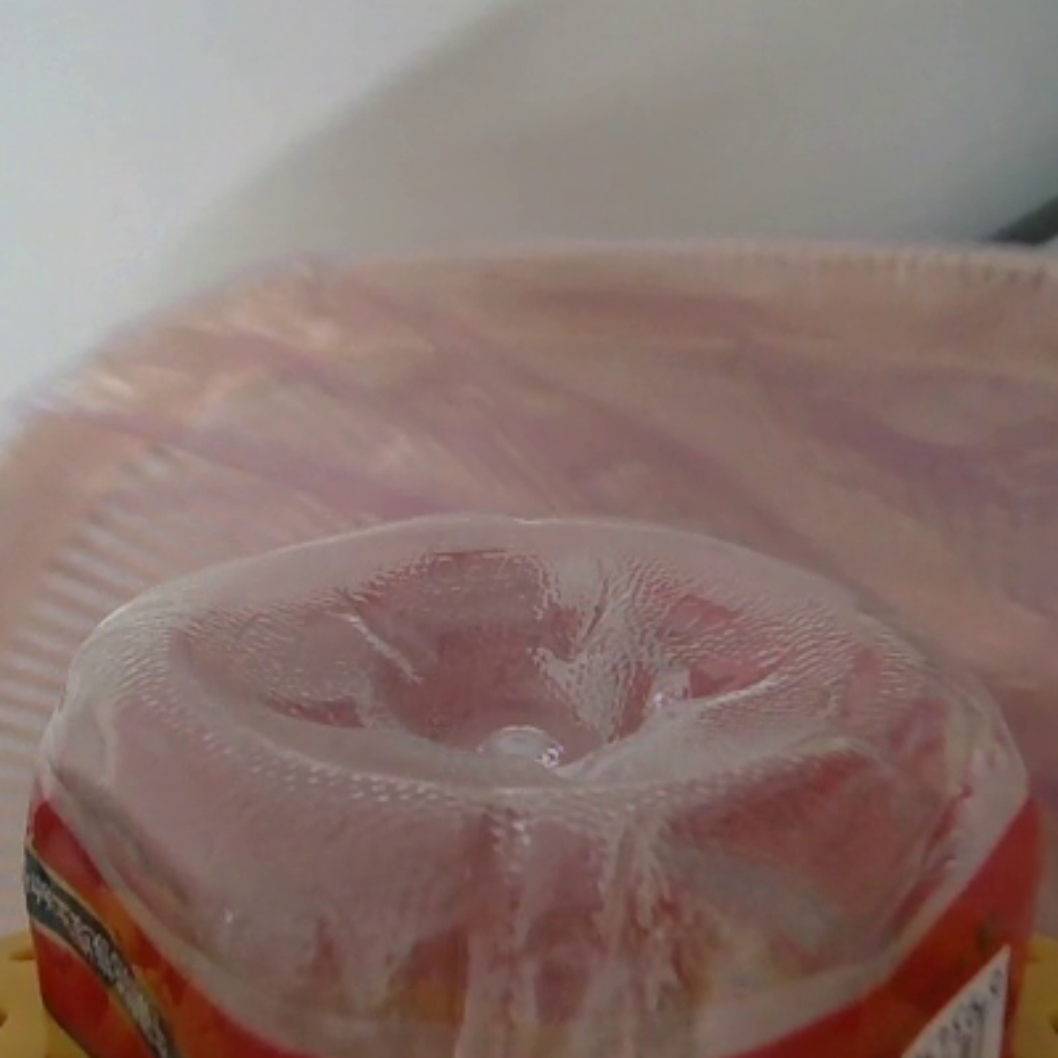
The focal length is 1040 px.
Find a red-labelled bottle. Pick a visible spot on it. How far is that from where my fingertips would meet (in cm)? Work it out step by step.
Where the fingertips would meet: pixel (525, 953), depth: about 9.4 cm
Red-labelled bottle: pixel (525, 821), depth: about 6.2 cm
Forward = object depth - fingertip depth = 6.2 - 9.4 = -3.2 cm
Right of the fingertips: about 0.0 cm
Down from the fingertips: about -1.9 cm
Distance = sqrt(forward^2 + right^2 + down^2) = sqrt((-3.2)^2 + 0.0^2 + (-1.9)^2) = 3.7 cm
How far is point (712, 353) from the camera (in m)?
0.160
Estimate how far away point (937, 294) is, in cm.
13.2
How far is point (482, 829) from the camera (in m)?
0.062
